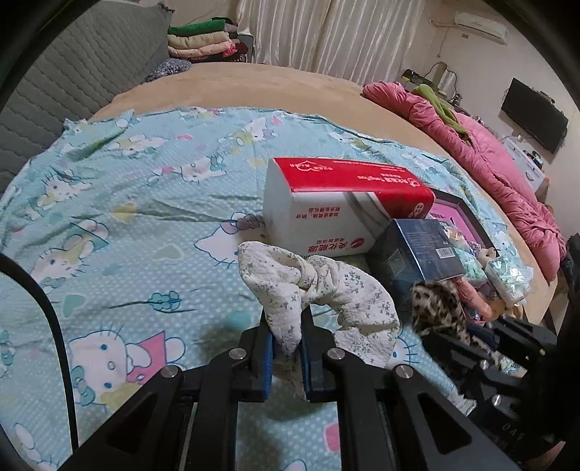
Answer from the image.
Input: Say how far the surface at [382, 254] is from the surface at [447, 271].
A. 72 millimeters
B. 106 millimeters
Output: A.
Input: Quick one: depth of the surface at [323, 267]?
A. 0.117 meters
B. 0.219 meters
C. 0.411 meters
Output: A.
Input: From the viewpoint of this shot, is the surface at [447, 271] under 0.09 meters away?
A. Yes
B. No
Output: B.
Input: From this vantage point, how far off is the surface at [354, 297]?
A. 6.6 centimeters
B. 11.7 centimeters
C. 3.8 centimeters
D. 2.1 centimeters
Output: B.
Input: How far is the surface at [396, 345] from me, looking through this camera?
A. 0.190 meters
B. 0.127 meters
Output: A.
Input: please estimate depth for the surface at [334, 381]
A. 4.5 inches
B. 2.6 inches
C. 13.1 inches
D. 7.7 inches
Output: B.
